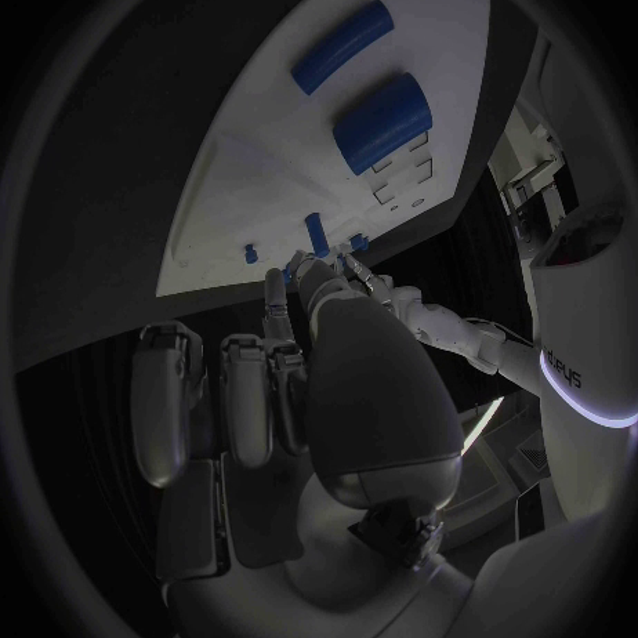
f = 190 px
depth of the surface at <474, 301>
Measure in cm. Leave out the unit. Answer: 113.8
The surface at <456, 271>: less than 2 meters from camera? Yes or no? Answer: yes
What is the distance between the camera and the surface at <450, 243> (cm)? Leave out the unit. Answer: 115.4
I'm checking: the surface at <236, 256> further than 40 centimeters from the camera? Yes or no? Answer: no
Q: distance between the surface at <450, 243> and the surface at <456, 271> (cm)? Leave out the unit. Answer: 17.3
